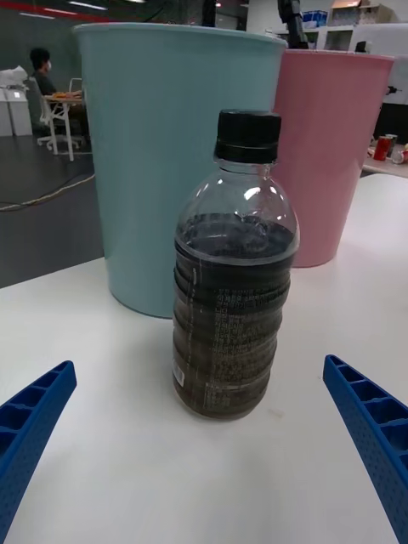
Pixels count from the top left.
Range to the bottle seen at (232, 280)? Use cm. Depth: 16.5 centimetres.
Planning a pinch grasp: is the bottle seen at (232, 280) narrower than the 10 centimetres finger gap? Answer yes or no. yes
